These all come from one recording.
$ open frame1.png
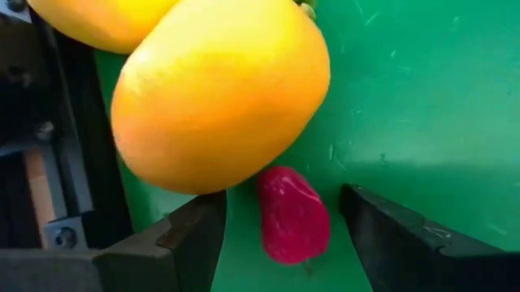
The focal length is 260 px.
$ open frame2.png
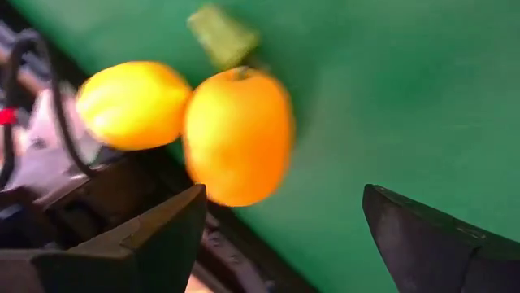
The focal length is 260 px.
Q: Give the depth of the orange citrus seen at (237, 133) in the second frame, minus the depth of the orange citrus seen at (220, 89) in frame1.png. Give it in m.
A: 0.062 m
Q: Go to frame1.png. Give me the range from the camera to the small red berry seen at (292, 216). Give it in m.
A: 0.089 m
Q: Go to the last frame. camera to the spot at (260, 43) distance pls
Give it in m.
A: 0.143 m
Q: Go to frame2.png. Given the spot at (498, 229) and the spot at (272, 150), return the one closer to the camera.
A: The spot at (272, 150)
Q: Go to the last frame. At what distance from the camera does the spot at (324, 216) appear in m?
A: 0.187 m
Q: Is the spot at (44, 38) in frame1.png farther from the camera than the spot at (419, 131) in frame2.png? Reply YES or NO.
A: NO
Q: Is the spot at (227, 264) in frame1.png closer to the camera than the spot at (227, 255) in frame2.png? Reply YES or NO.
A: YES
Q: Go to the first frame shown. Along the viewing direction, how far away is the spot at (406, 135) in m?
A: 0.103 m
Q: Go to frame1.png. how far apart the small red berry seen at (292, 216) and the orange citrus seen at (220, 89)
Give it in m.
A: 0.051 m
